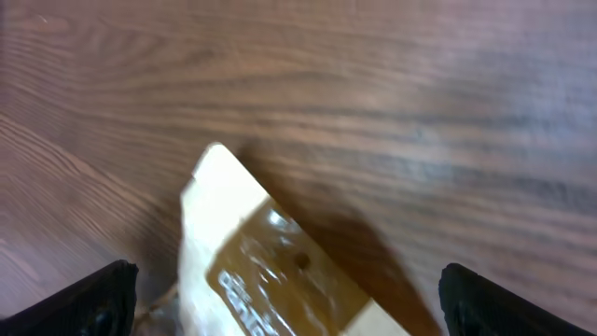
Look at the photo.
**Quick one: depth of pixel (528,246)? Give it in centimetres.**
12.4

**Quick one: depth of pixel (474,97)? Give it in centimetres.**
13.0

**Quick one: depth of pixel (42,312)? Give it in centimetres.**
6.3

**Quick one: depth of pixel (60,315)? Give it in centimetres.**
6.5

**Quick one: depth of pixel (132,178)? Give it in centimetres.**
24.9

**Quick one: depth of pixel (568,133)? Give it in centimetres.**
11.6

